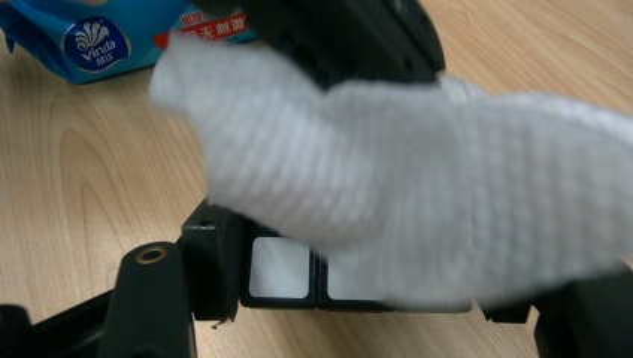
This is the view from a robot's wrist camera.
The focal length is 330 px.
The camera depth at pixel (306, 255) is 3.2 in.
The blue wipe packet located at (97, 45) lies at roughly 7.1 in from the camera.
The distance from the camera to pixel (475, 179) is 2.4 in.
The range from the camera to pixel (542, 267) is 2.4 in.
From the viewpoint of this photo, the white wipe located at (418, 202) is 2.9 in away.
Between pixel (593, 81) and pixel (541, 234), the greater distance from the camera belongs to pixel (593, 81).
